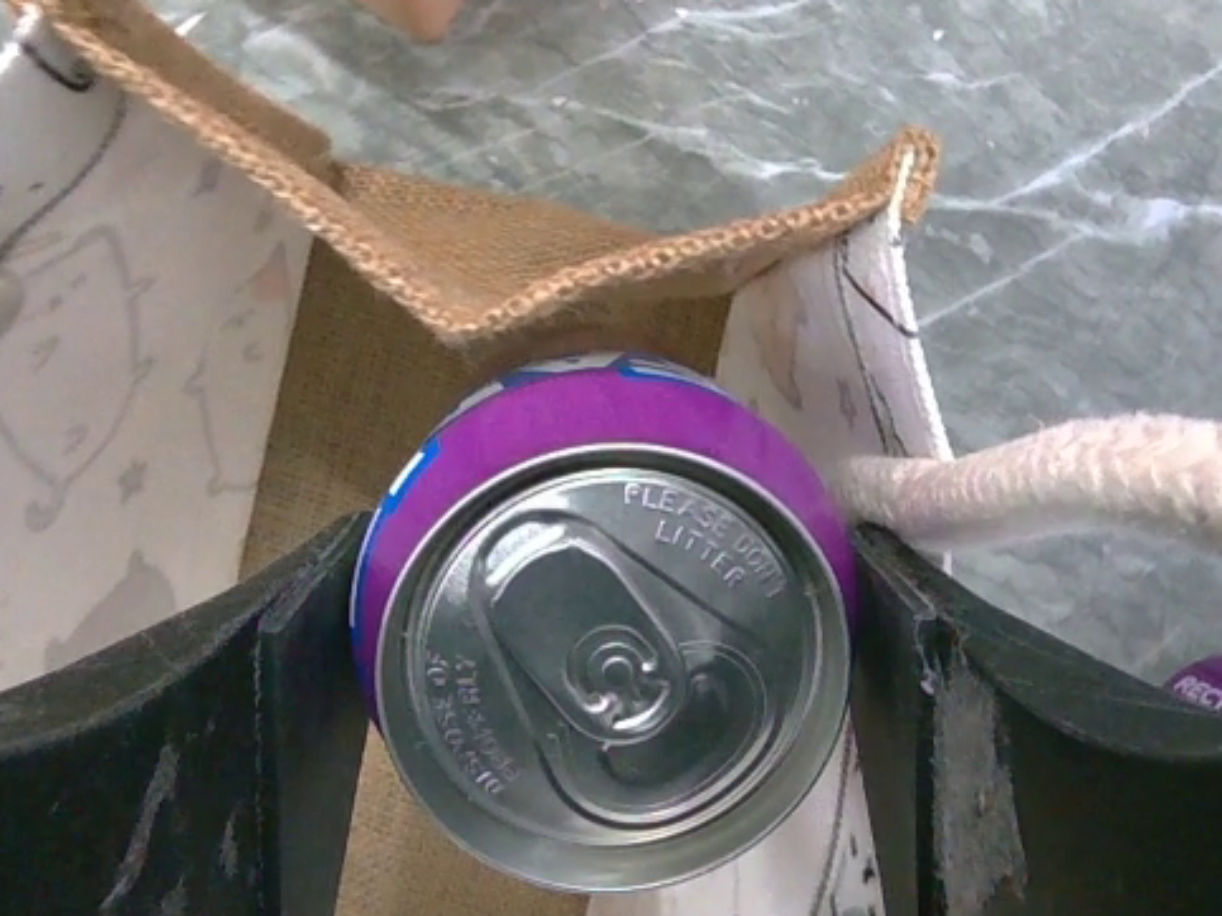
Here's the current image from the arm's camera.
- With the gripper opened to 11 cm, will the purple soda can seen at (603, 590) fit between the fingers? (yes/no)
- Yes.
- Checking: how far is the canvas bag seen at (110, 403) from my camera right now in centimetres?
- The distance between the lens and the canvas bag seen at (110, 403) is 16.0 cm.
